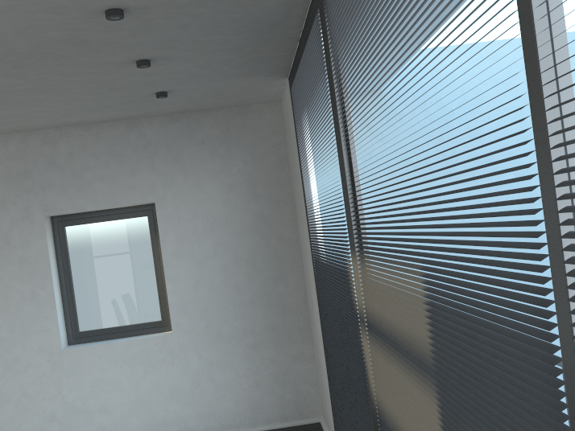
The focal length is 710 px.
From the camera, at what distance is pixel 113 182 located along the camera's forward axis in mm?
5879

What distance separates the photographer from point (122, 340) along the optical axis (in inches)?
231

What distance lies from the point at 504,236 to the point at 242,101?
184 inches

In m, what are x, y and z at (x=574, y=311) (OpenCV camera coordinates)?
(0.42, 0.14, 1.03)

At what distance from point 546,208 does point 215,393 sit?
16.8 feet

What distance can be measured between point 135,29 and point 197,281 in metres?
2.81

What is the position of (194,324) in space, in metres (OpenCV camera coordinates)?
(-0.77, 0.90, 5.89)

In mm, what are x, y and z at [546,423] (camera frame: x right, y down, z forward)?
(430, 346, 1174)

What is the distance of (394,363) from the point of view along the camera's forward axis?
2.48 meters

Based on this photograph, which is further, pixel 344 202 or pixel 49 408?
pixel 49 408

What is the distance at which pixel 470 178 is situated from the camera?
1.44m

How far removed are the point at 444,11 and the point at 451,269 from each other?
604 mm

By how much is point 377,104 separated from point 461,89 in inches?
33.8

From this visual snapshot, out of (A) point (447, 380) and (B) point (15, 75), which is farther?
(B) point (15, 75)

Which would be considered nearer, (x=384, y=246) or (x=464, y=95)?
(x=464, y=95)

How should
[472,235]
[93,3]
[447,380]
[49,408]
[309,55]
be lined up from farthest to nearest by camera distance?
[49,408] > [309,55] > [93,3] > [447,380] > [472,235]

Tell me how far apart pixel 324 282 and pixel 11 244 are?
284cm

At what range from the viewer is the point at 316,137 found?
13.1 ft

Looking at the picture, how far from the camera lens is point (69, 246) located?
6.06 m

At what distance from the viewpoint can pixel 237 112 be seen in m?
5.96

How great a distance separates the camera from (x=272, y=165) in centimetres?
596

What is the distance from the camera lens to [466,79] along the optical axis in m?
1.46

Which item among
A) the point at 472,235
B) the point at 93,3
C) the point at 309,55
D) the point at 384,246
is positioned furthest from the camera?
the point at 309,55
